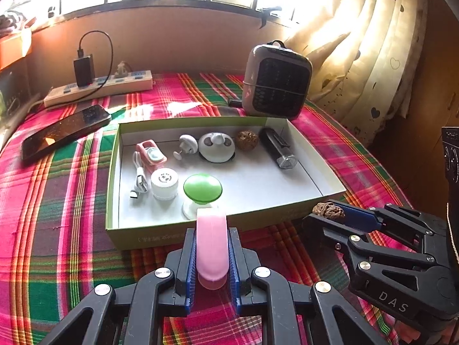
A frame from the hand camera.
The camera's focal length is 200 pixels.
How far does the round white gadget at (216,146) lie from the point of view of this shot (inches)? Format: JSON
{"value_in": 9.1}
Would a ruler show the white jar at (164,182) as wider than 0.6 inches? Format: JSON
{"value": true}
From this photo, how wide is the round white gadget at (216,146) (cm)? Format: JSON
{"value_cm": 4.5}
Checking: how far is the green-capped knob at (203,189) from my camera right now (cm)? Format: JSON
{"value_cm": 16.5}
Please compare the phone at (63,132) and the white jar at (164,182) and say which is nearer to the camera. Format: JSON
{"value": "white jar"}
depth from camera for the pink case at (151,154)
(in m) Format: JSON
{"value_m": 0.200}
